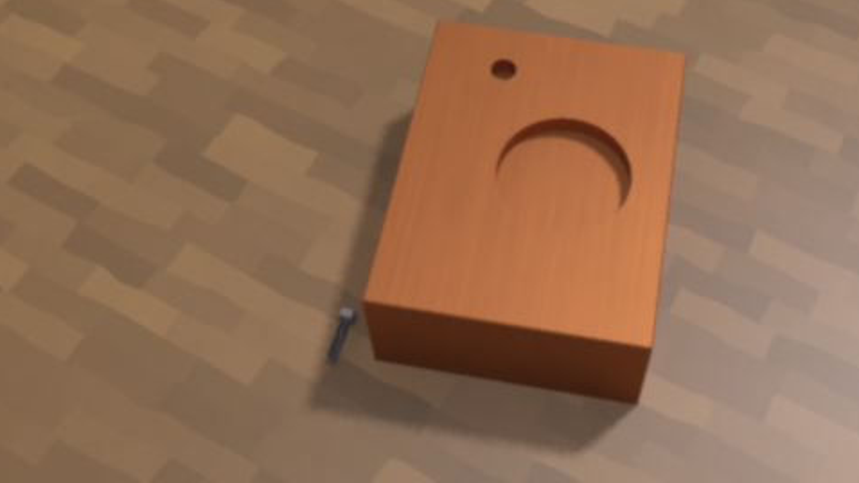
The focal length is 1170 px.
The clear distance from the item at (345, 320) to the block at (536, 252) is 0.8 centimetres.
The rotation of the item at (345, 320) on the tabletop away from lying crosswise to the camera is 73°.
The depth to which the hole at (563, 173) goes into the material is 0.7 centimetres.
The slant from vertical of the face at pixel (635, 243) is 90°.
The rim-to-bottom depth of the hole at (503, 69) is 0.7 centimetres.
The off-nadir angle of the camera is 29°.
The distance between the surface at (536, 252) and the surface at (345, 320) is 7.3 centimetres.
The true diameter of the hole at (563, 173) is 4.3 centimetres.
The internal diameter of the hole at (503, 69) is 0.9 centimetres.
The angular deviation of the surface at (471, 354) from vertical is 0°.
